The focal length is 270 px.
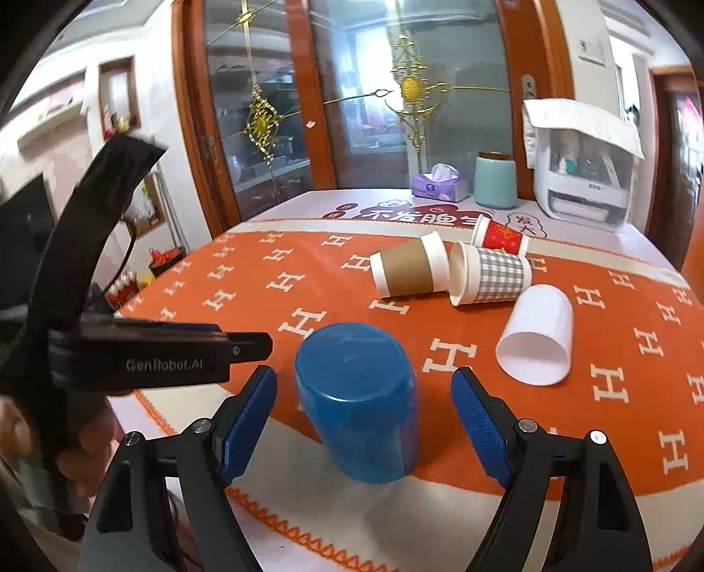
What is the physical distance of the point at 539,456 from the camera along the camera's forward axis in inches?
2.30

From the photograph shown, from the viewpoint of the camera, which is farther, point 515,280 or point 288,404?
point 515,280

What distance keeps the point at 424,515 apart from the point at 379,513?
3.1 cm

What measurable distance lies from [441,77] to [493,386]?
838 mm

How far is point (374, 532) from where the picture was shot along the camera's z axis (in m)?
0.13

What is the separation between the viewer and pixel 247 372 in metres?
0.27

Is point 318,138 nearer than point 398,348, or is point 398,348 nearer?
point 398,348

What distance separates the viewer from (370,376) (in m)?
0.12

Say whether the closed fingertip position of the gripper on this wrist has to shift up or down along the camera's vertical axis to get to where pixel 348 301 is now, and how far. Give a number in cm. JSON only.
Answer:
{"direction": "up", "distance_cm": 3.7}

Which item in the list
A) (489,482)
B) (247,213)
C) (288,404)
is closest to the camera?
(489,482)

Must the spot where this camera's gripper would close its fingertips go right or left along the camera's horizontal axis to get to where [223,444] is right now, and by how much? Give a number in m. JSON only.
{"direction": "left", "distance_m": 0.044}

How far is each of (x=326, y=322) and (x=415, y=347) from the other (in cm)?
11.1

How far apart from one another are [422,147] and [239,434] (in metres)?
0.89

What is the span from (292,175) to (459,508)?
4.209 feet

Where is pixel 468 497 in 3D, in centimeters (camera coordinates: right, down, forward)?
(7.2, 13.5, 14.0)

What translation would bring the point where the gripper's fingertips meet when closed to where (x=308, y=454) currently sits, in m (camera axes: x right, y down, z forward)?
(-0.044, 0.083, 0.056)

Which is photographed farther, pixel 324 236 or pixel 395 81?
pixel 395 81

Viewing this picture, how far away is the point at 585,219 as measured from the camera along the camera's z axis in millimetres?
473

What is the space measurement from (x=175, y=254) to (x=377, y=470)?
1687 mm

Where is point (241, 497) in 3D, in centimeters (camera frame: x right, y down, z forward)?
(-9.4, 15.2, 15.3)

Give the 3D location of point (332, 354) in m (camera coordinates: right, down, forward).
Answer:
(-0.015, 0.026, 0.130)

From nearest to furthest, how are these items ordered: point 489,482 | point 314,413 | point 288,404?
point 314,413 → point 489,482 → point 288,404

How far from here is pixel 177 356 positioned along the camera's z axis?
0.285 feet

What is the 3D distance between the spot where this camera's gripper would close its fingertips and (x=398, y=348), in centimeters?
2.1

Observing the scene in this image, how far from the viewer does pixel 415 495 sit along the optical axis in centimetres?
15.0

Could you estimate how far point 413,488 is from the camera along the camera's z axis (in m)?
0.15

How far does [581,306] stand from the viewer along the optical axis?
0.885 ft
